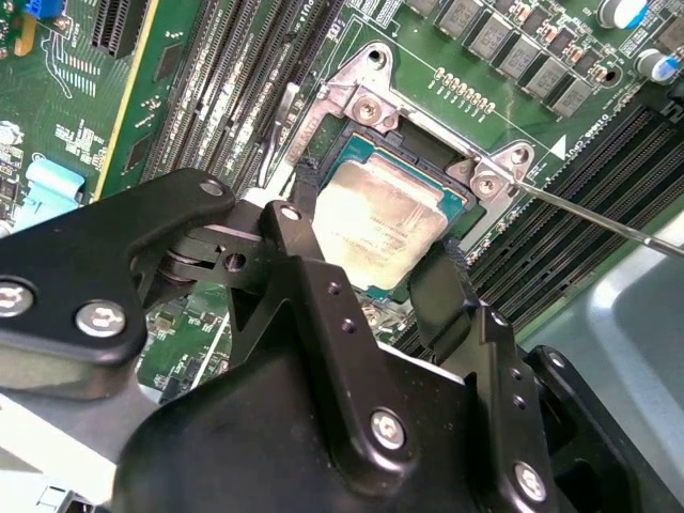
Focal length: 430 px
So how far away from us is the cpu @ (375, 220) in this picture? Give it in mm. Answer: 144 mm.
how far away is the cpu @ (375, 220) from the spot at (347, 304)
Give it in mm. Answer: 65 mm.
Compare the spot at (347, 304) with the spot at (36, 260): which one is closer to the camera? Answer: The spot at (36, 260).
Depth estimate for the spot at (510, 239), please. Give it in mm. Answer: 153 mm.
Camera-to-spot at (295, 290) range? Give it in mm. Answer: 85 mm.
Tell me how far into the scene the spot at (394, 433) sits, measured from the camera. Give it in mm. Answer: 63 mm.
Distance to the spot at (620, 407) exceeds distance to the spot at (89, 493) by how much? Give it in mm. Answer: 82 mm.
